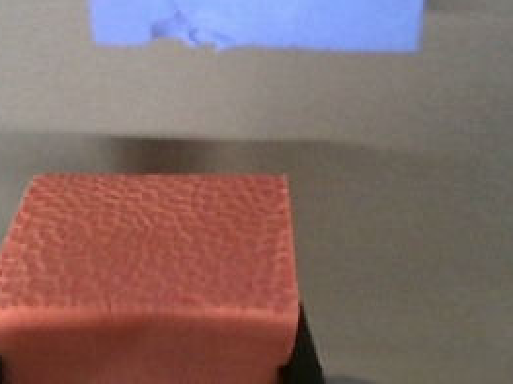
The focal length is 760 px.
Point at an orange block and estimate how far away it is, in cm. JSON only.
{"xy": [135, 310], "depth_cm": 12.9}
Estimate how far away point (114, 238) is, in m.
0.149
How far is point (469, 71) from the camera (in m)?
0.197
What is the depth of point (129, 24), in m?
0.136
